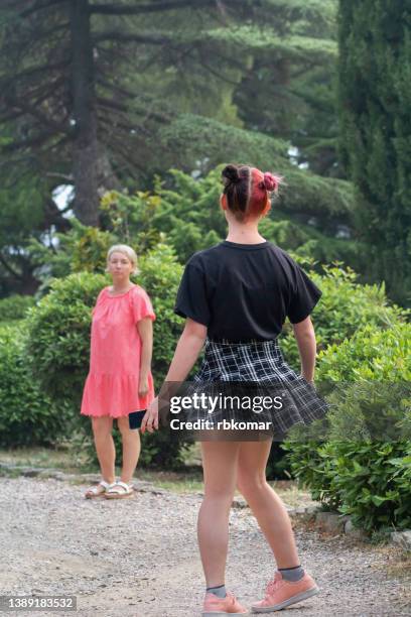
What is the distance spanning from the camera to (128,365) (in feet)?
38.6

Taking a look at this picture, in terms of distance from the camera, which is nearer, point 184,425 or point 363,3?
point 184,425

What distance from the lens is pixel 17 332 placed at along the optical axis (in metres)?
19.2

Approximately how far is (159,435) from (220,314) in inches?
320

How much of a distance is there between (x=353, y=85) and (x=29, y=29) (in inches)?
373

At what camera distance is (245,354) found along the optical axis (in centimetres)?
632

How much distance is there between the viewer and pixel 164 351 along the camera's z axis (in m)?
13.9

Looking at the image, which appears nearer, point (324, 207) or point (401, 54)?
point (401, 54)

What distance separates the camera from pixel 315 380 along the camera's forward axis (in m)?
9.22

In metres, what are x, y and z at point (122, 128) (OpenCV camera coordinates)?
(-1.57, -3.40, 31.18)

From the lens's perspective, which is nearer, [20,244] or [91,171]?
[91,171]

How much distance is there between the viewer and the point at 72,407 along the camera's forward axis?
48.1 ft

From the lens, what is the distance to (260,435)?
20.8ft

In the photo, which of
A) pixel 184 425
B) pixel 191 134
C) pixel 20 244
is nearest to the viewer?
pixel 184 425

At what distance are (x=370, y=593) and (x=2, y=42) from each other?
23856mm

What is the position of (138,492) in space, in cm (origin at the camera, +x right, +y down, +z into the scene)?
(-50, 136, 1220)

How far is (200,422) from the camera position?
6289mm

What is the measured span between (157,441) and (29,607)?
7517 millimetres

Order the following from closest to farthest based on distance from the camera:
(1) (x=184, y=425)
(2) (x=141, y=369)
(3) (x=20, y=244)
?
(1) (x=184, y=425) < (2) (x=141, y=369) < (3) (x=20, y=244)

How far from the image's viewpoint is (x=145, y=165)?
3150 centimetres

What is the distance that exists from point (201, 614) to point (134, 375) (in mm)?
5384

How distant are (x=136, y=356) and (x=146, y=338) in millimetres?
169

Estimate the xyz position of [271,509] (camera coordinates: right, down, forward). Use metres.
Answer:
(0.26, 0.80, 6.52)
